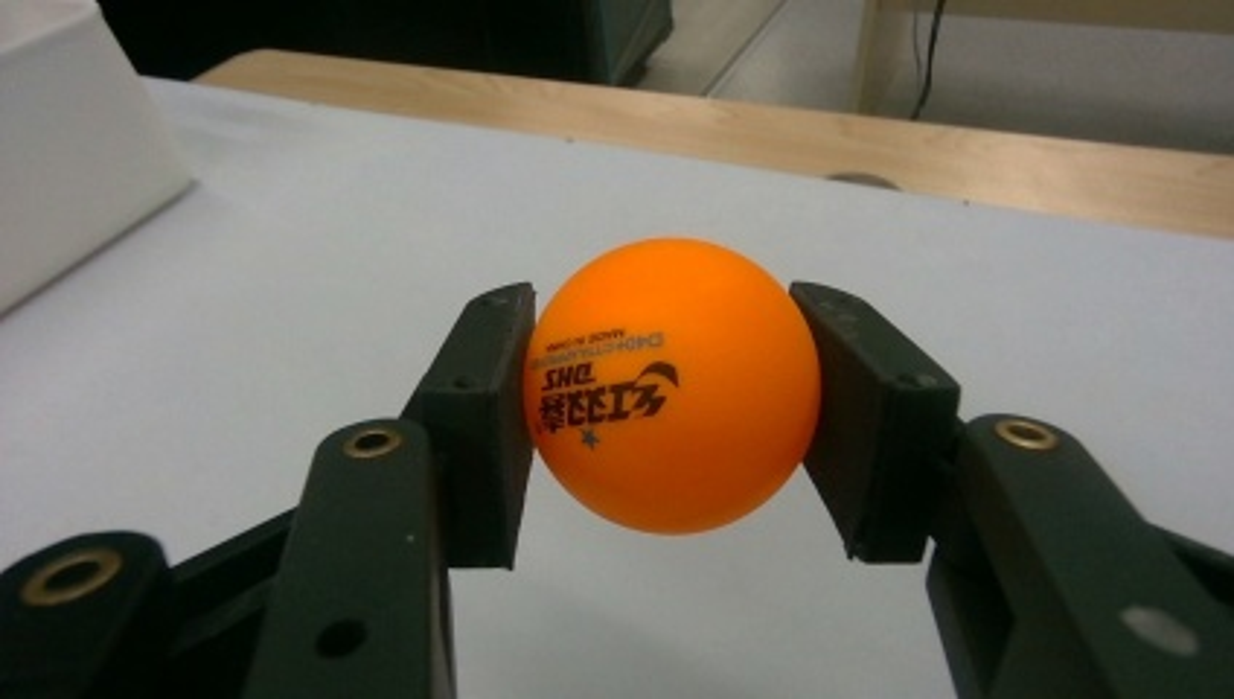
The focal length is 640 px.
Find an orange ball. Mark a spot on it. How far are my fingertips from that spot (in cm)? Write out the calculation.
Where the fingertips would meet: pixel (666, 386), depth ~ 11.2 cm
Orange ball: pixel (673, 377), depth ~ 7.6 cm
Ahead = object depth - fingertip depth = 7.6 - 11.2 = -3.6 cm
Right of the fingertips ~ -0.2 cm
Down from the fingertips ~ -0.3 cm
Total distance = sqrt(ahead**2 + right**2 + down**2) = sqrt((-3.6)**2 + (-0.2)**2 + (-0.3)**2) = 3.6 cm
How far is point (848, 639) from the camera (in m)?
0.16
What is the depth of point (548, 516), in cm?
19.6
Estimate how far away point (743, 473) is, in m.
0.08
